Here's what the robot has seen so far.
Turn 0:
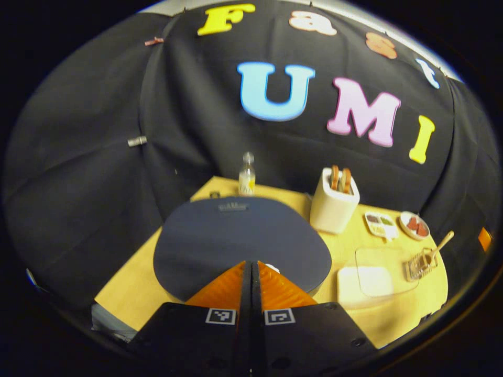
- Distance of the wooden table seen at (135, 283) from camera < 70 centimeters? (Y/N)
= Y.
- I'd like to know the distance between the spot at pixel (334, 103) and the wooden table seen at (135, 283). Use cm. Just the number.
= 96
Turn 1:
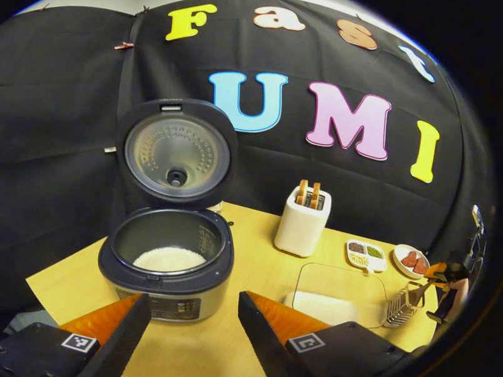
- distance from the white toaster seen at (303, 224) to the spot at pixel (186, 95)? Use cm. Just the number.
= 76
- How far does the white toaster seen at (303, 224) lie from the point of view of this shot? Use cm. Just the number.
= 51
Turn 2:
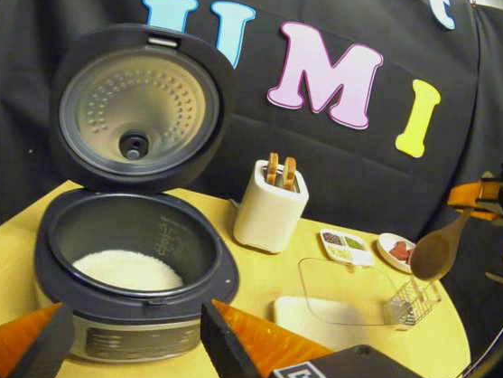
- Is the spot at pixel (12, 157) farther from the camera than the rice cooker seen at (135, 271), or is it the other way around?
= spot at pixel (12, 157)
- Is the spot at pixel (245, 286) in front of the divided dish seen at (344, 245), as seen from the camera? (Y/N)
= Y.
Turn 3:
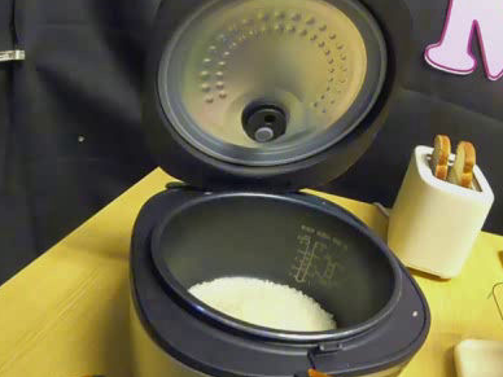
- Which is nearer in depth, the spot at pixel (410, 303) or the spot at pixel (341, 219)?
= spot at pixel (410, 303)
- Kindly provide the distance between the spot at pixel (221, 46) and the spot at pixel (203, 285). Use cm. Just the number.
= 26
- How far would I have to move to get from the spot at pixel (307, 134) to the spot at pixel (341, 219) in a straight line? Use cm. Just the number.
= 10
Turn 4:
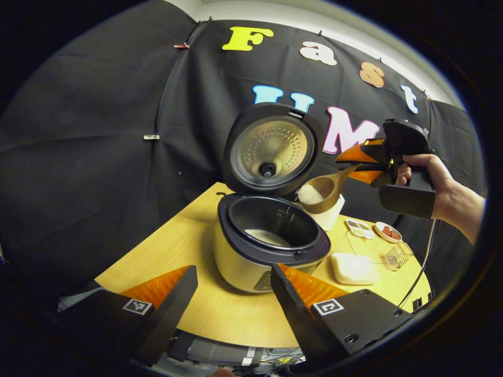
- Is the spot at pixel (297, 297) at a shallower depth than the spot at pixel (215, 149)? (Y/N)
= Y.
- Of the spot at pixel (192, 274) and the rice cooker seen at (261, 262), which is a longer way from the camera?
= rice cooker seen at (261, 262)
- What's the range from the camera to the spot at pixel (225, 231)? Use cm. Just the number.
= 28
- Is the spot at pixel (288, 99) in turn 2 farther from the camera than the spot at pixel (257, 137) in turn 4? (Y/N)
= Y.
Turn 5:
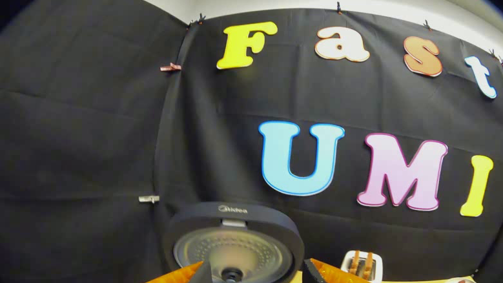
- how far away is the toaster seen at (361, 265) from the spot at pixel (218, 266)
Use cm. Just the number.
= 41
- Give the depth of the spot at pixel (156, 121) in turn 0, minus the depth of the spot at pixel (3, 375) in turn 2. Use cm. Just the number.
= 63
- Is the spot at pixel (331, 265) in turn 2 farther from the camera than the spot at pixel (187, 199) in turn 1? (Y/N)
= Y.
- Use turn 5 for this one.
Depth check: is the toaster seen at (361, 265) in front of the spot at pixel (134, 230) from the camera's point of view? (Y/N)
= Y.
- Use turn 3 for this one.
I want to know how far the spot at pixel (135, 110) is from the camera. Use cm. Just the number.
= 85
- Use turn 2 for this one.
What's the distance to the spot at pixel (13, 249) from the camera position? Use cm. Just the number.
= 36
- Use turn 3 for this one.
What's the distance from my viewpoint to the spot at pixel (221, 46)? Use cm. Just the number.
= 33
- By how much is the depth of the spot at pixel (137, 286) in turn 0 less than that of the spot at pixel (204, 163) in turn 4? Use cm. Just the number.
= 60
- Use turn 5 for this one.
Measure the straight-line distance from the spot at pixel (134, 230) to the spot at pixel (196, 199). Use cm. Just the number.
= 36
